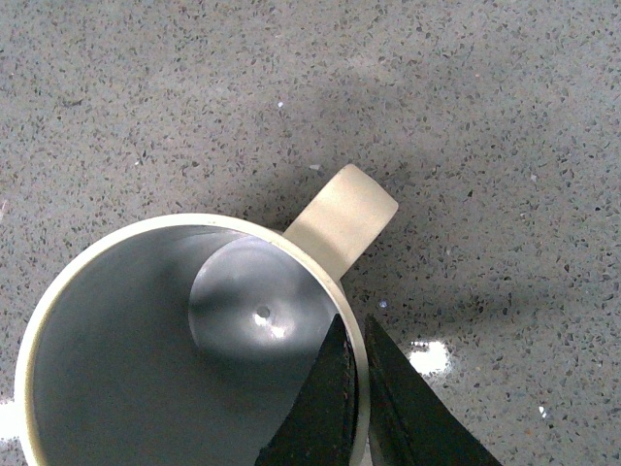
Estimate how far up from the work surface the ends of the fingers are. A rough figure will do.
8 cm
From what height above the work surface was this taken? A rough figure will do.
18 cm
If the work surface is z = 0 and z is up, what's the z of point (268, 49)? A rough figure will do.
0 cm
